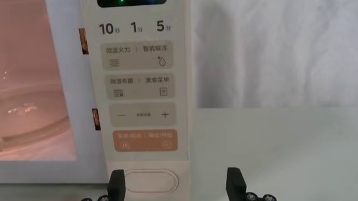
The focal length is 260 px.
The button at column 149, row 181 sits 25.3cm from the camera.
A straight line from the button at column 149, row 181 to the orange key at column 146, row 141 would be 4.5cm long.
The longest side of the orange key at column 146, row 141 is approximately 5.8cm.
